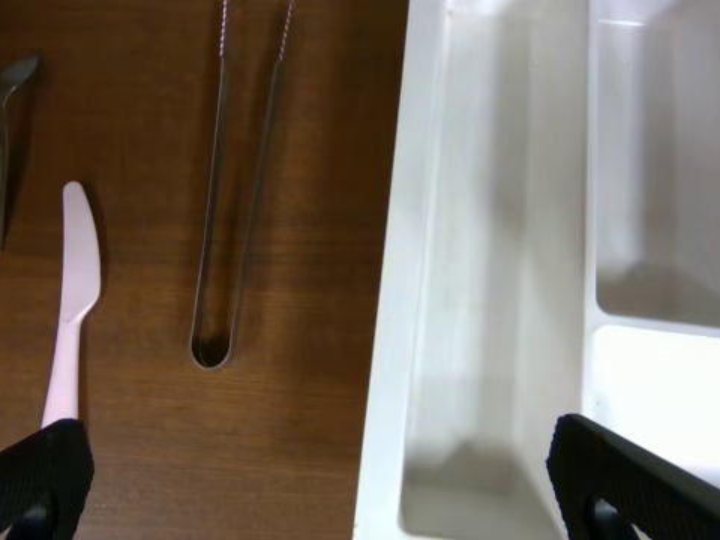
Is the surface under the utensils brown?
Yes, it's brown.
Tell me which of the surface at (300, 240) and the surface at (575, 290) sits nearer to the lens. Use a full sentence.
Of the two, the surface at (300, 240) and the surface at (575, 290), the one nearest the camera is the surface at (575, 290).
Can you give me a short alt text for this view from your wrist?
A pale pink knife and metal tongs lie on a dark wooden surface beside a white compartment tray.
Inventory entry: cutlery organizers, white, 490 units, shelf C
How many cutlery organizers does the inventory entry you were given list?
490 units
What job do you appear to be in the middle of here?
I seem to be sorting utensils from the table into a divided tray.
How far do you reckon the surface at (516, 491) is from the white plastic knife @ (69, 314)? In m, please. Use a full sentence.
The 3D distance between the surface at (516, 491) and the white plastic knife @ (69, 314) comes to 0.252 m.
